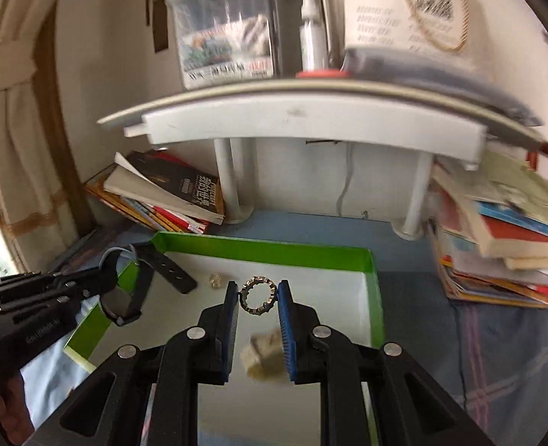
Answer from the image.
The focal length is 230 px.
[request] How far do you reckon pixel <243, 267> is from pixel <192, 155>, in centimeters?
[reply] 31.6 cm
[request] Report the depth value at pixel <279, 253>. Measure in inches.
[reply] 10.7 in
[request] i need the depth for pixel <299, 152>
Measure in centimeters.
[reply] 43.0 cm
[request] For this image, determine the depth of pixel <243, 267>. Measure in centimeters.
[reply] 29.0 cm
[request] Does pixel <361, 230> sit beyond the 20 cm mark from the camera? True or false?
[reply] true
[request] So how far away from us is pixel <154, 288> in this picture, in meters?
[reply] 0.269 m
